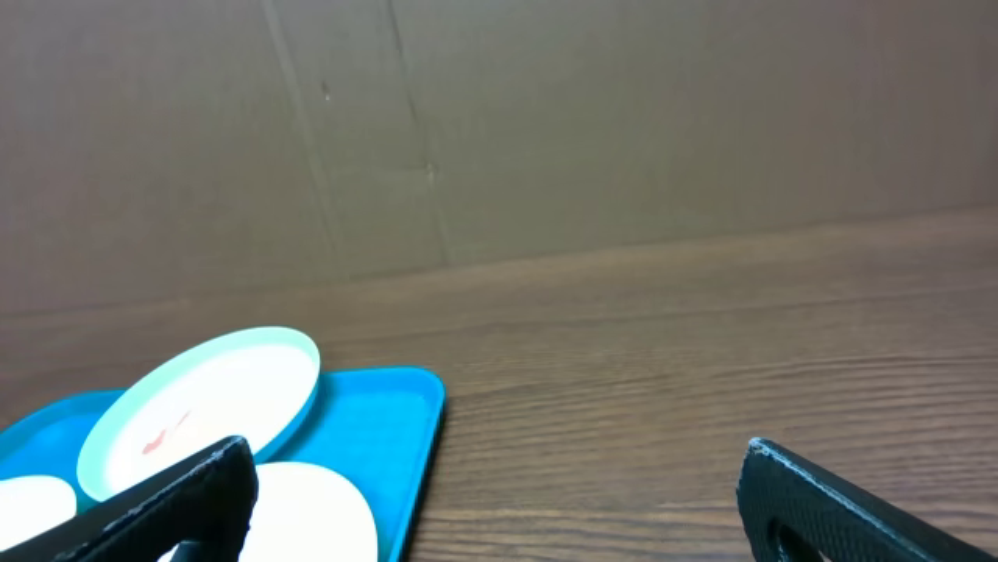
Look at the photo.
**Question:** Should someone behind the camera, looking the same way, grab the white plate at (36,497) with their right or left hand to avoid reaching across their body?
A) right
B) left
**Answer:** B) left

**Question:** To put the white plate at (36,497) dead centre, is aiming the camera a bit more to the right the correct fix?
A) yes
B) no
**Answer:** B) no

